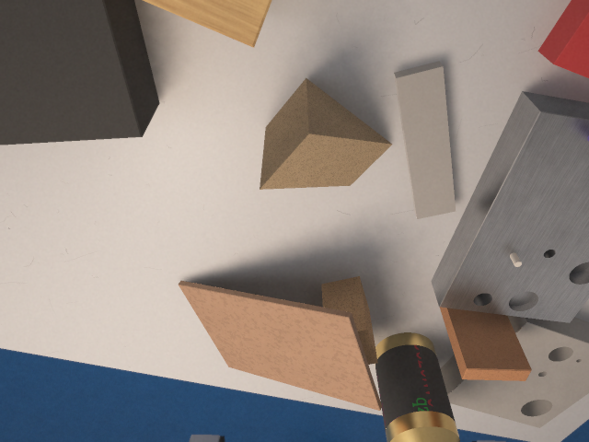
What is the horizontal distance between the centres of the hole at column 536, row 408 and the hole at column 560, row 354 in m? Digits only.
0.089
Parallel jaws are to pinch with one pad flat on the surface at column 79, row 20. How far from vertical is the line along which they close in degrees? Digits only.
0
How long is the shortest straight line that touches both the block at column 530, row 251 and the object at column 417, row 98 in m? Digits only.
0.012
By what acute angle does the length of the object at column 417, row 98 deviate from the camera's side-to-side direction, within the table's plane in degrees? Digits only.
75
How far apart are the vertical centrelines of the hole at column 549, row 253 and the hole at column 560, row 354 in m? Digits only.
0.134
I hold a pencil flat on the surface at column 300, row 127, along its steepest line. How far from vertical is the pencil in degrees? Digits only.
0
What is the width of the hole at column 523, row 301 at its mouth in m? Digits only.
0.024
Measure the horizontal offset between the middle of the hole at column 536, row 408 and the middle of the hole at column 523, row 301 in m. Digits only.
0.171
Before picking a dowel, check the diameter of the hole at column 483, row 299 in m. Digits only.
0.015
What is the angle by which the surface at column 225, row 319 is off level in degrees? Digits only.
27
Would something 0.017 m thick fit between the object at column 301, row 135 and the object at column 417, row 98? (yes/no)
no
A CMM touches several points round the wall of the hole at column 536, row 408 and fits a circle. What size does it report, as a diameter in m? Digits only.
0.032
